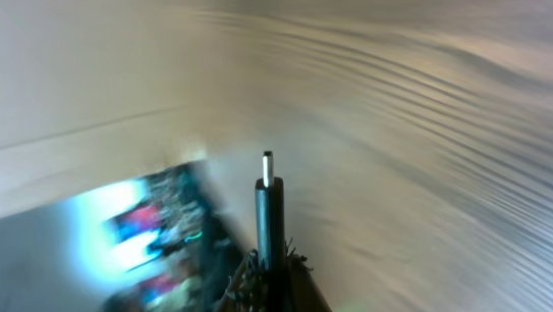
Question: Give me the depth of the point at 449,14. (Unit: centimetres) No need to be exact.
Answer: 14 cm

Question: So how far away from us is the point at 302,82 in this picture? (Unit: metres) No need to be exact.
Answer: 0.26 m

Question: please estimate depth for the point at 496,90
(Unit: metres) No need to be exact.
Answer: 0.13 m

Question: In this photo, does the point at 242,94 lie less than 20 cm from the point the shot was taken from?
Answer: no

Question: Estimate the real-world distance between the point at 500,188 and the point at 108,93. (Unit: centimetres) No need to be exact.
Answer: 76 cm

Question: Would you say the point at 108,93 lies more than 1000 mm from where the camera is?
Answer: no

